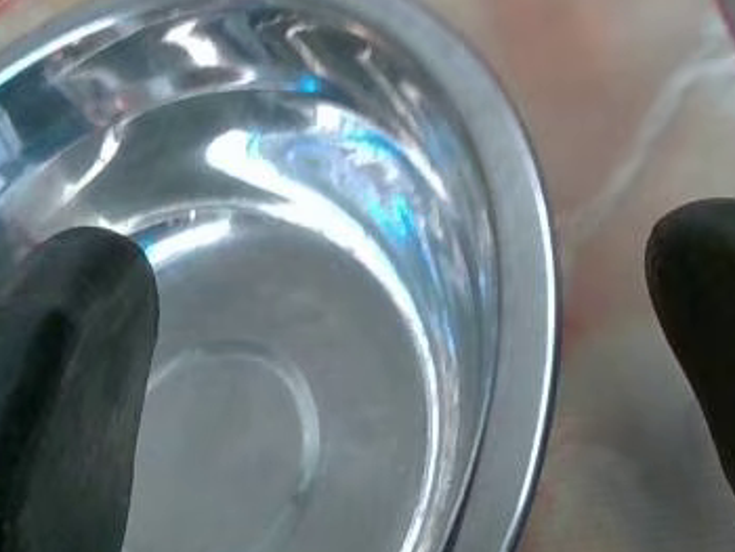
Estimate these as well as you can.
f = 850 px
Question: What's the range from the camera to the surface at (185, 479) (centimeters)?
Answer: ~14.5 centimetres

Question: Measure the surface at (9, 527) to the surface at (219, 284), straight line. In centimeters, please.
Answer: ~11.2 centimetres

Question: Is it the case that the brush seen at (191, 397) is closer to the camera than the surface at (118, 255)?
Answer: I don't see any brush in this image.

